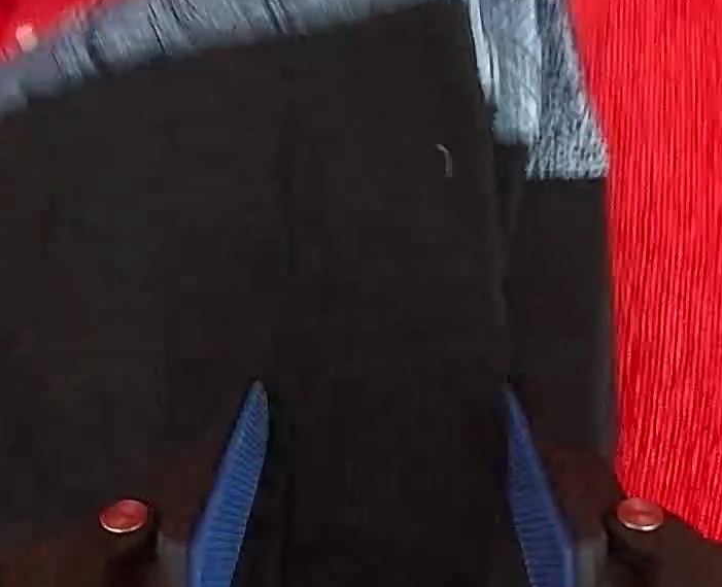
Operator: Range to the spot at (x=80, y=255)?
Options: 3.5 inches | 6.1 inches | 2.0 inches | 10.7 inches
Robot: 6.1 inches
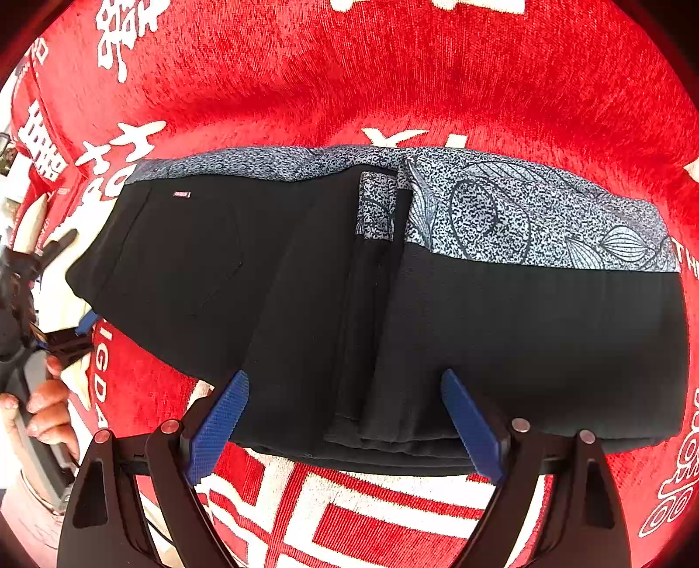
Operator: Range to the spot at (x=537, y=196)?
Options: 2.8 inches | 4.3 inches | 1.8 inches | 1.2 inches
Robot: 4.3 inches
